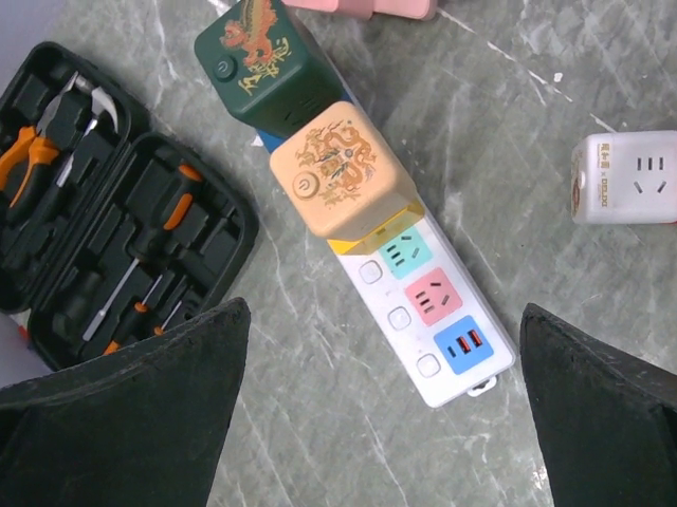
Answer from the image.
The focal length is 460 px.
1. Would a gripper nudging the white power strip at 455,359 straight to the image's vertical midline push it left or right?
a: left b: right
a
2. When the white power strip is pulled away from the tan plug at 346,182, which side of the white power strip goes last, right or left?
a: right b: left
b
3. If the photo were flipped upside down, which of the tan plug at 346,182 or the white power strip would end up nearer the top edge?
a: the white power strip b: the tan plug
a
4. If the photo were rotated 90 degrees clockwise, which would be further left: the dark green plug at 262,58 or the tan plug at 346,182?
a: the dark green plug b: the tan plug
b
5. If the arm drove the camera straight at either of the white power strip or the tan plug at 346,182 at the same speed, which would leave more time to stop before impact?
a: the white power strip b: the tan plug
a
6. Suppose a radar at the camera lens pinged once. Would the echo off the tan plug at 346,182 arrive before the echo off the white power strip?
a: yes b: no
a
